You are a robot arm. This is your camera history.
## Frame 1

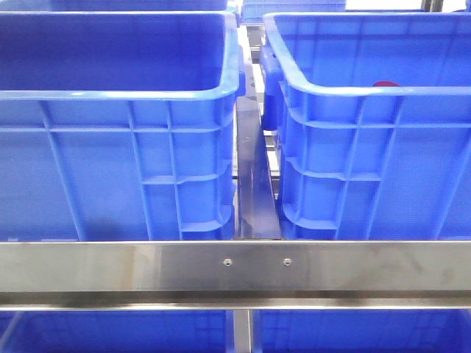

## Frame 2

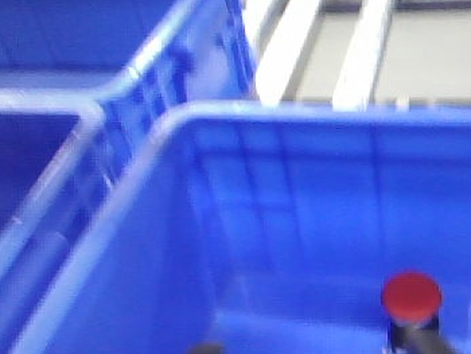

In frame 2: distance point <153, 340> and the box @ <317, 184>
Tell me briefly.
Straight-line distance, point <153, 340> to the box @ <317, 184>: 15.4 cm.
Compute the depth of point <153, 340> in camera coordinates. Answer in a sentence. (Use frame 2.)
The estimated depth of point <153, 340> from the camera is 43.0 cm.
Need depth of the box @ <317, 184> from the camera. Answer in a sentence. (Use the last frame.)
The camera depth at the box @ <317, 184> is 46.7 cm.
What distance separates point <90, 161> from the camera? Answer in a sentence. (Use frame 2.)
The distance between the lens and point <90, 161> is 46.5 cm.
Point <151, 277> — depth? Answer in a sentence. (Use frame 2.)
Along the camera's viewing axis, point <151, 277> is 42.7 cm out.
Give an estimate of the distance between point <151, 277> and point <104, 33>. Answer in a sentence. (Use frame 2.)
The estimated distance from point <104, 33> to point <151, 277> is 49.2 cm.
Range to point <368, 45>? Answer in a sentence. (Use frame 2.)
The distance between the camera and point <368, 45> comes out to 83.5 cm.
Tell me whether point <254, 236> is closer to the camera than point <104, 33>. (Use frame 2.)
yes
